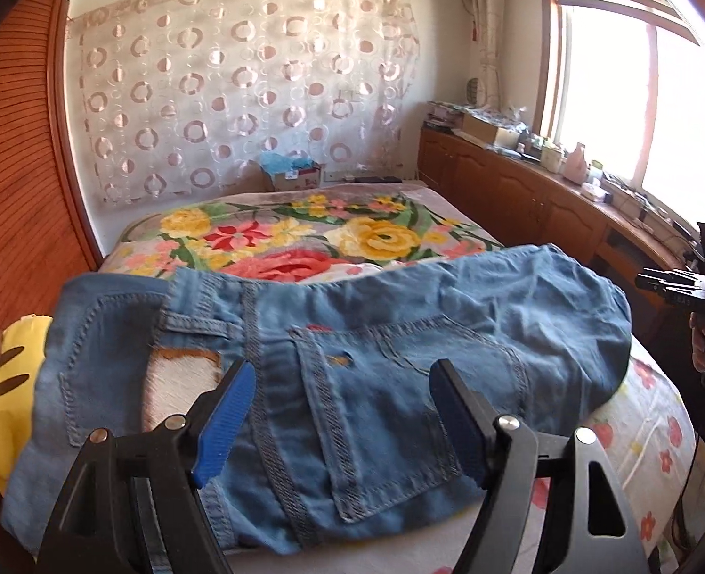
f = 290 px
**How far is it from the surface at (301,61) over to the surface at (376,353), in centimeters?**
I'd say 182.3 cm.

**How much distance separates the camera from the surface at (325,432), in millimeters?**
I'd estimate 157 mm.

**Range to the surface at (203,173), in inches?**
That's 60.6 in.

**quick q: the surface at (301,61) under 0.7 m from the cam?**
Nope

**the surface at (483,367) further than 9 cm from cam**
Yep

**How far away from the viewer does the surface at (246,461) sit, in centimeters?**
Roughly 13.9 cm.

